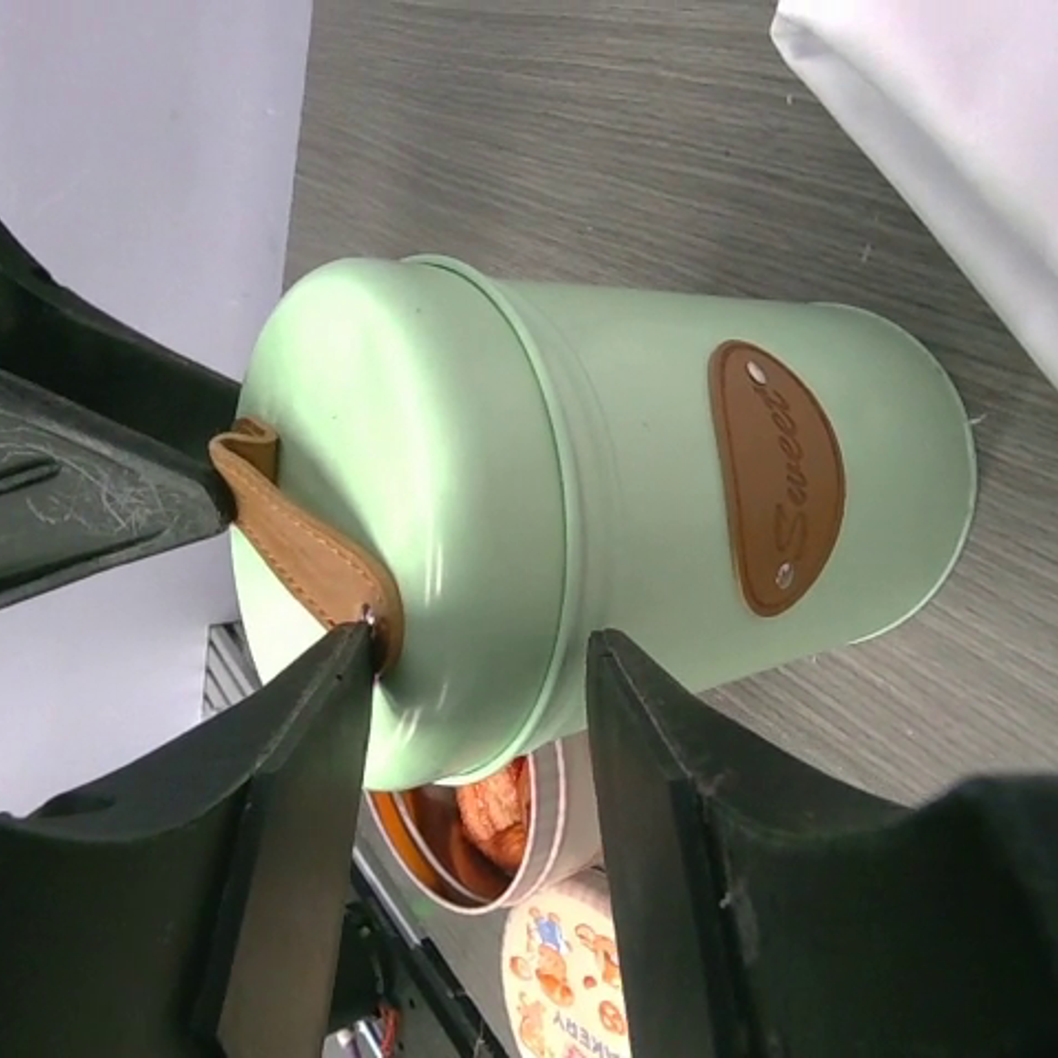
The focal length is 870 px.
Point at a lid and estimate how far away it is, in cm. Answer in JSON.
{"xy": [395, 384], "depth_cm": 14.4}
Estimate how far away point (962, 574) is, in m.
0.23
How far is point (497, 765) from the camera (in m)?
0.16
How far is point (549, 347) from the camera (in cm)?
15.3
